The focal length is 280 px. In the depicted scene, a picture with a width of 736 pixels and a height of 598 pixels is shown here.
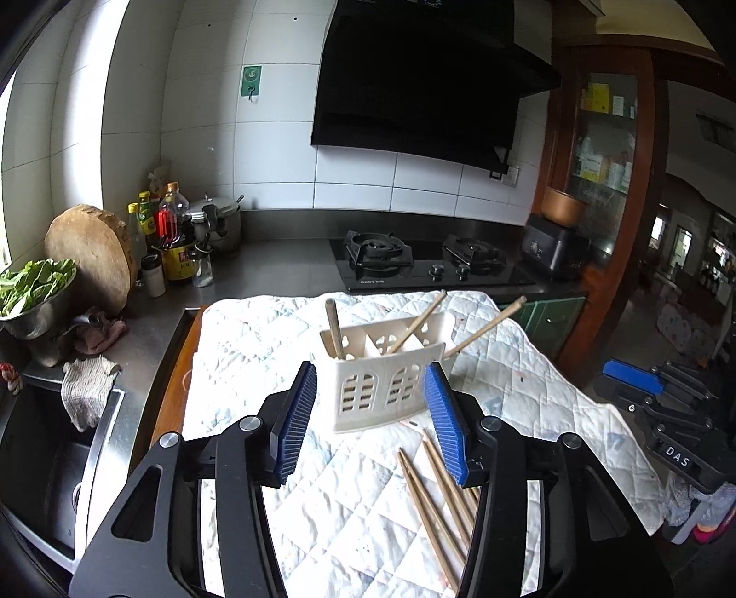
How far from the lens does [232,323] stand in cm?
55.4

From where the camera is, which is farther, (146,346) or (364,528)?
(146,346)

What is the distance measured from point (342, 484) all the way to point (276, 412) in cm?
28.8

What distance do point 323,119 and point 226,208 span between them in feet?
1.53

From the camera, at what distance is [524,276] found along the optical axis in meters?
1.04

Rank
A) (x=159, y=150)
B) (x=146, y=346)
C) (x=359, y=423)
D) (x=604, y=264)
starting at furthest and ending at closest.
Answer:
(x=604, y=264) → (x=159, y=150) → (x=146, y=346) → (x=359, y=423)

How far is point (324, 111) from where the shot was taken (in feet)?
2.77

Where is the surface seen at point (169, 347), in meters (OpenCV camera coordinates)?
(-0.429, 0.107, 0.488)

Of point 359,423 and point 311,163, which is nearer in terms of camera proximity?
point 359,423

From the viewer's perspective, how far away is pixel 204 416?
347 mm

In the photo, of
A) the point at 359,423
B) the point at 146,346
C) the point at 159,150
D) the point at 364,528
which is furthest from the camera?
the point at 159,150

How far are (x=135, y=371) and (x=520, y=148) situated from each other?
172.7 cm

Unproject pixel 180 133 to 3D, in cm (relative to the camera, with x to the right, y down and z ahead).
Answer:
(-74.4, -63.9, 78.2)

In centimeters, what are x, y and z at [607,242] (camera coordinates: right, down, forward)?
(114.2, -26.5, 100.0)

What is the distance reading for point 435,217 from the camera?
1.25m

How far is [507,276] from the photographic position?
1009 mm

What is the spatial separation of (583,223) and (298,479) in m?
1.58

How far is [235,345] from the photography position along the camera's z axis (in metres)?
0.50

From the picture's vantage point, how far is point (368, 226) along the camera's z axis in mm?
1184

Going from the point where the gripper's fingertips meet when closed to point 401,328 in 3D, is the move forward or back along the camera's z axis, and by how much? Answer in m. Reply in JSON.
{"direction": "forward", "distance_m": 0.261}

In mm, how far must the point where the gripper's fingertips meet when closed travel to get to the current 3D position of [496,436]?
72

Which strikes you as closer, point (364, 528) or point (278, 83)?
point (364, 528)

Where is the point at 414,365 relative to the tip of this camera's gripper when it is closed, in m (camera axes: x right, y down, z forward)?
(0.054, 0.051, 0.217)

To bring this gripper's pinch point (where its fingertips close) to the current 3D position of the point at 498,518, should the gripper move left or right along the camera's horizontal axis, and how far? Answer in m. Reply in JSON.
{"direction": "right", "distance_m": 0.028}

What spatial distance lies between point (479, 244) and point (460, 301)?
0.52 metres

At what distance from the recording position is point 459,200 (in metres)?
1.26

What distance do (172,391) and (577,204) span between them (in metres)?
1.44
